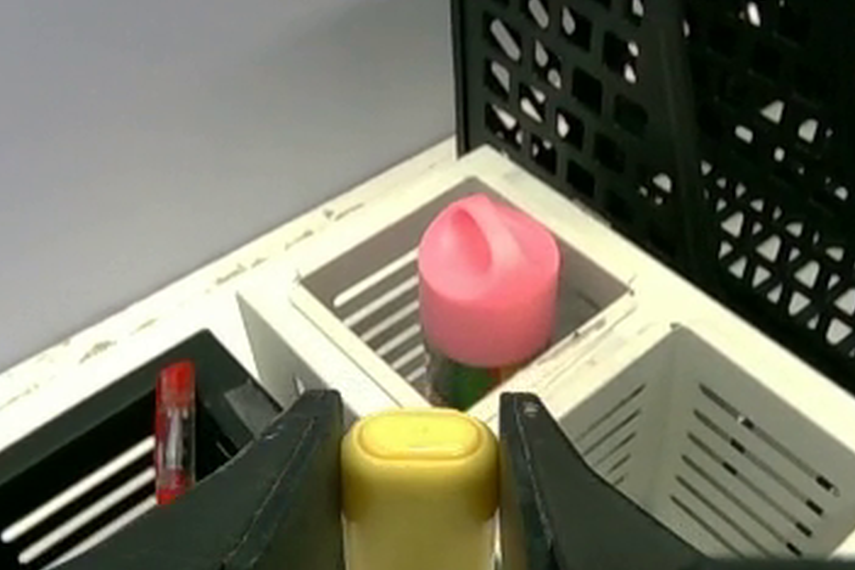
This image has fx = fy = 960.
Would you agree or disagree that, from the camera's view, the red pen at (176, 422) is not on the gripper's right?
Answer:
agree
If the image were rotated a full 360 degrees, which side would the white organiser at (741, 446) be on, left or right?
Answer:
right
